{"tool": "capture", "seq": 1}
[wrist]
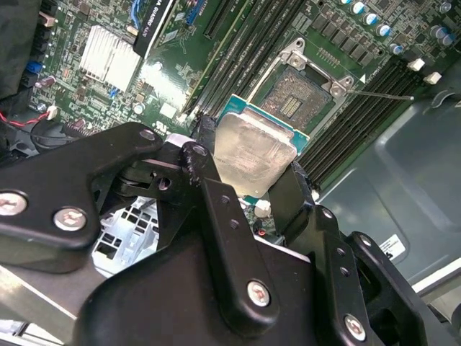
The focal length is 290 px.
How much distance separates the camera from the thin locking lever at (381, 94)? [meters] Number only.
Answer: 0.255
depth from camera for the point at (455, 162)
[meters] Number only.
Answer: 0.200
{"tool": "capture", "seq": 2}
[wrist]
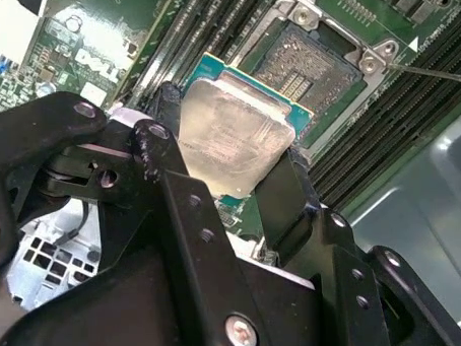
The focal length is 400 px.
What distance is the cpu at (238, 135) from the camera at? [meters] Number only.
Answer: 0.145
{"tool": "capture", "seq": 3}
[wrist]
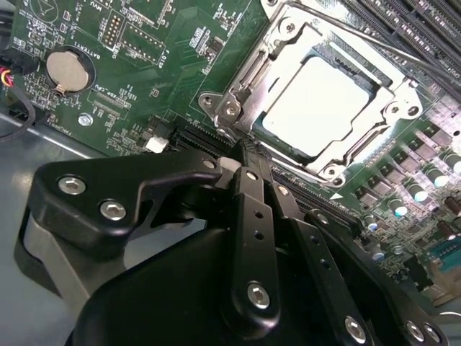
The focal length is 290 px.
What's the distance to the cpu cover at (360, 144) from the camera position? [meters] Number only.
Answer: 0.157
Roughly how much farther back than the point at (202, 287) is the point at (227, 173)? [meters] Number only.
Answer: 0.053
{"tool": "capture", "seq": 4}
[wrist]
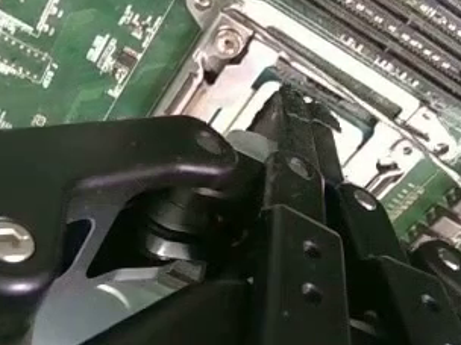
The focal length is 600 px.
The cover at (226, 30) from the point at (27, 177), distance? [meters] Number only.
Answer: 0.107
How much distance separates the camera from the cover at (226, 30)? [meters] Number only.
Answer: 0.175
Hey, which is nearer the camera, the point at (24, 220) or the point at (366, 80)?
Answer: point at (24, 220)
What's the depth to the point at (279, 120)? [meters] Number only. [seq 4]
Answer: 0.142
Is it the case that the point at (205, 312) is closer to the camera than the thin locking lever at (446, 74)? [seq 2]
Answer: Yep
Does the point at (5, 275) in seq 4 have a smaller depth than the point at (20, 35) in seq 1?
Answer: Yep
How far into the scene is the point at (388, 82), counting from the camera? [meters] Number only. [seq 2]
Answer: 0.230
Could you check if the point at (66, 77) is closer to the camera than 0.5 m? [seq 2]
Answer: Yep
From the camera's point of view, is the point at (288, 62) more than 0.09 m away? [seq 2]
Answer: Yep
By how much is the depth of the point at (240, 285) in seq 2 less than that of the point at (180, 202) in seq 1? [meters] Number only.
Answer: 0.032
